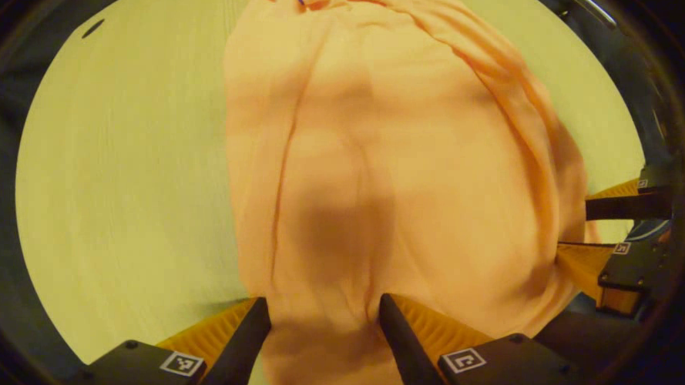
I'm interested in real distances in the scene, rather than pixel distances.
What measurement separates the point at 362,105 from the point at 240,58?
0.102m

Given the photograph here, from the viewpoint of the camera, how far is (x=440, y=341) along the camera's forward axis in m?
0.083

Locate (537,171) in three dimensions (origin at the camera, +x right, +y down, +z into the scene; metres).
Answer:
(0.152, -0.019, 0.147)

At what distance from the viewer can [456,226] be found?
0.145 metres

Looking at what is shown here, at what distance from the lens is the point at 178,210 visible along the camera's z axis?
0.444ft

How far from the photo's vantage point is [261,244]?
0.440ft

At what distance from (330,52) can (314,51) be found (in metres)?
0.011

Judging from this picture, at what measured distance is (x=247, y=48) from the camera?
14.9 centimetres

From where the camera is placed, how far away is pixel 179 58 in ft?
0.489

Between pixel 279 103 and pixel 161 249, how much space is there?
0.452 ft

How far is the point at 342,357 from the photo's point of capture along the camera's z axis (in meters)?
0.130

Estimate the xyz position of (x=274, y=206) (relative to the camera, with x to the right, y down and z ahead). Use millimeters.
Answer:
(-39, 9, 136)

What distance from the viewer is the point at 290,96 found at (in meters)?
0.143

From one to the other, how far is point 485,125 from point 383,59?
0.296 feet
